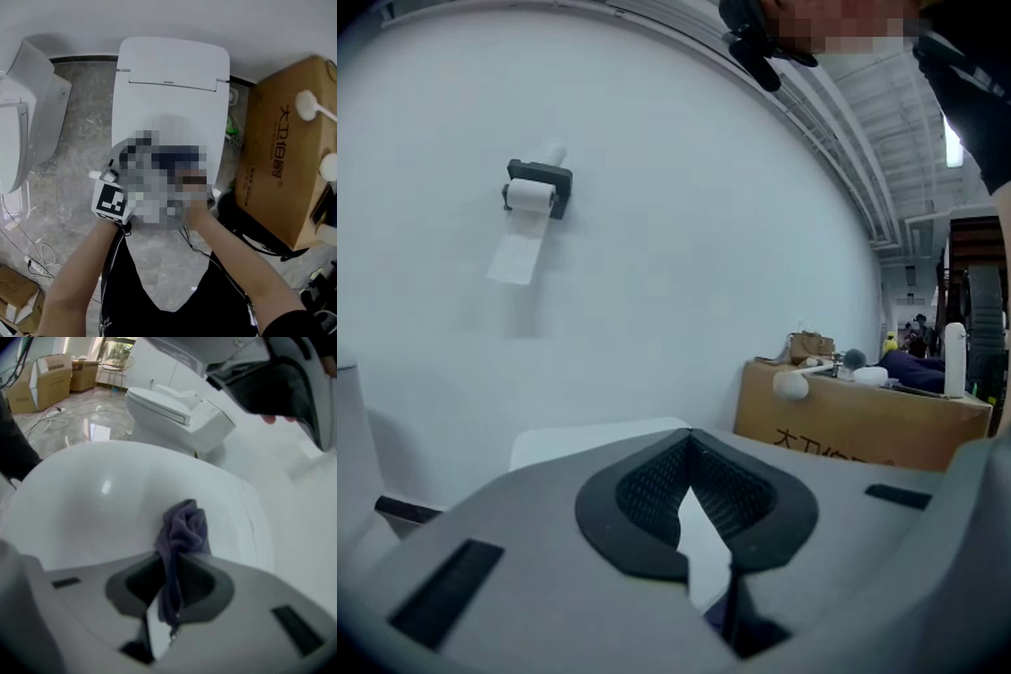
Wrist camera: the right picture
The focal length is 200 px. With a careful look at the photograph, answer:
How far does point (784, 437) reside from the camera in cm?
56.1

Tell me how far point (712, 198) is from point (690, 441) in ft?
2.68

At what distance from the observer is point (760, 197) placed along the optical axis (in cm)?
76.4

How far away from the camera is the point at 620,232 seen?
0.53m

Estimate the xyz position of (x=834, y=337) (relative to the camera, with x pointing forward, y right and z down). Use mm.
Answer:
(1173, 1144, 7)

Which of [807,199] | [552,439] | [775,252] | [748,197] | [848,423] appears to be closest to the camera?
[552,439]

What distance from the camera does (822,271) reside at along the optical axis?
3.429 feet

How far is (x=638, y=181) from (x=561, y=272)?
1.225 feet

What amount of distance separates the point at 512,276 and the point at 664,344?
439mm

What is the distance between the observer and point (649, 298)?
1.915 ft

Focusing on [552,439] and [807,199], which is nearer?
[552,439]

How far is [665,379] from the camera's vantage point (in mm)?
626

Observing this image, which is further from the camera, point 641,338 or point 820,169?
point 820,169

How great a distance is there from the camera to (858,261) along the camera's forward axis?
4.741 ft

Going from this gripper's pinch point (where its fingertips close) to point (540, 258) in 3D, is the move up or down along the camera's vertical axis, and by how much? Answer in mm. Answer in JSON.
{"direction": "up", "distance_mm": 252}

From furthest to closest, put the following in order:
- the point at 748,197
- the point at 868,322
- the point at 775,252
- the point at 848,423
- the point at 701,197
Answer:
the point at 868,322, the point at 775,252, the point at 748,197, the point at 701,197, the point at 848,423

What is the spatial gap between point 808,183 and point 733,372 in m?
1.39

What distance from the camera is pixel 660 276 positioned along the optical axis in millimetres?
593

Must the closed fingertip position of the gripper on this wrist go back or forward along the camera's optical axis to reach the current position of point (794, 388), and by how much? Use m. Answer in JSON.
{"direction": "forward", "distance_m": 0.376}

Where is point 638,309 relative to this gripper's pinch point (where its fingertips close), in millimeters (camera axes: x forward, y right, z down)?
(463, -119, -131)

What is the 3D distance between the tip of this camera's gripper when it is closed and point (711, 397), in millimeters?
641

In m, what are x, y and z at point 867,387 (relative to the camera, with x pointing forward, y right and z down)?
(0.378, 0.500, 0.136)

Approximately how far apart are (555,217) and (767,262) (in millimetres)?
820

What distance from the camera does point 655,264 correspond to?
0.58 meters

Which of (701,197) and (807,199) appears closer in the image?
(701,197)

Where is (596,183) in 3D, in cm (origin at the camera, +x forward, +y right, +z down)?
(48.2, -23.3, -44.8)

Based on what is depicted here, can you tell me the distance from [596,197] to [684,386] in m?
0.65
